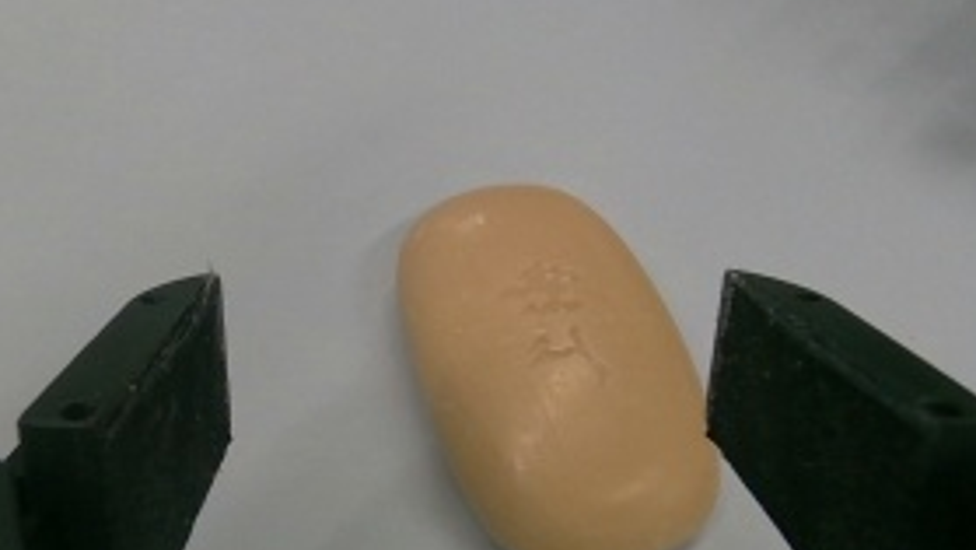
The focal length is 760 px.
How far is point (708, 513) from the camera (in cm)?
15.0
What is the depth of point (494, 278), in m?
0.167
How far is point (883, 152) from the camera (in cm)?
22.2
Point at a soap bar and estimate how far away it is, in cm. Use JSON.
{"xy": [557, 380], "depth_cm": 15.2}
